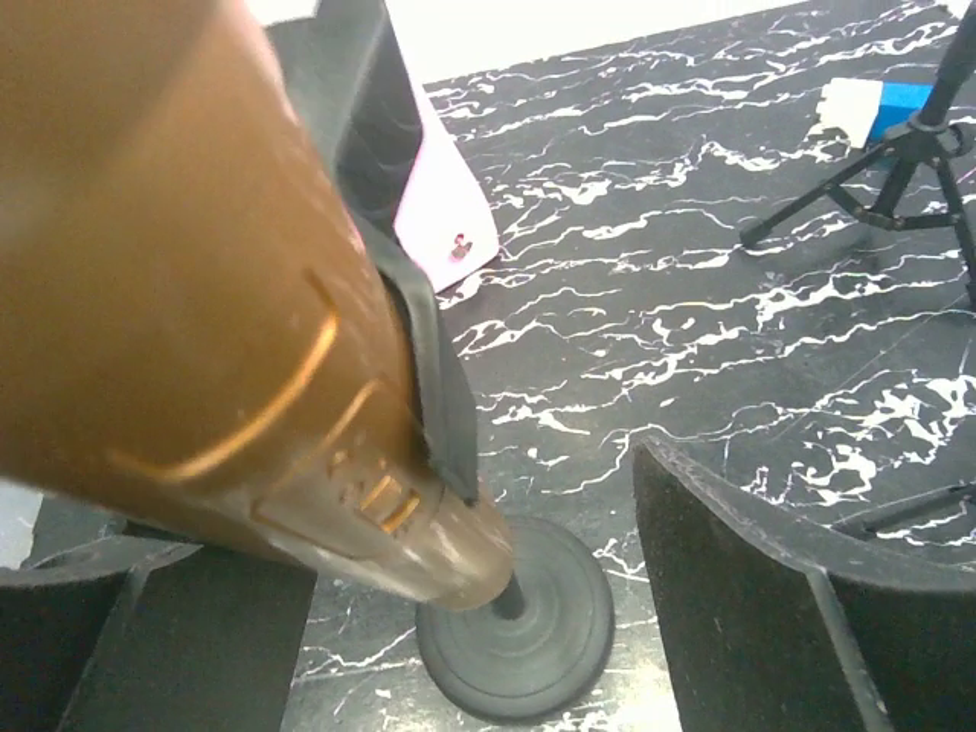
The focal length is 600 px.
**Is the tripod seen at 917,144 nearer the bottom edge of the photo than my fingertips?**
No

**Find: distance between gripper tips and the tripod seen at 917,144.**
Around 15.5 inches

